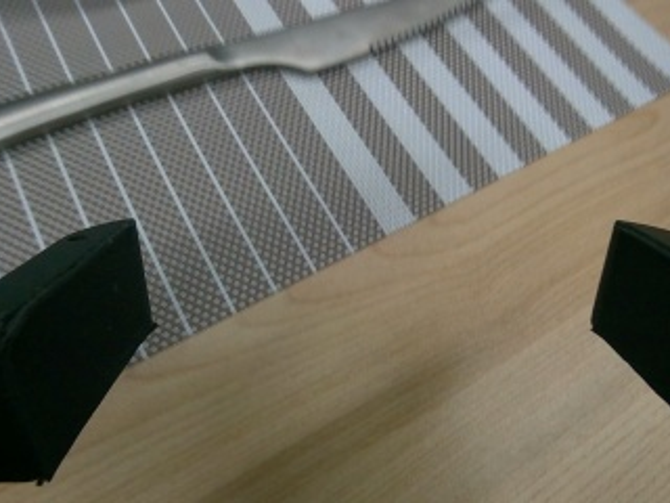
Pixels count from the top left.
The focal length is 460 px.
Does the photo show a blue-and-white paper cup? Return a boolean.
false
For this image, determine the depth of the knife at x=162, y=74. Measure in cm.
14.6
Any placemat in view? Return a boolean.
true
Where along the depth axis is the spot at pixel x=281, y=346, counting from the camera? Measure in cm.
12.4
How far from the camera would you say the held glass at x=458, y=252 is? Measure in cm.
held glass not visible
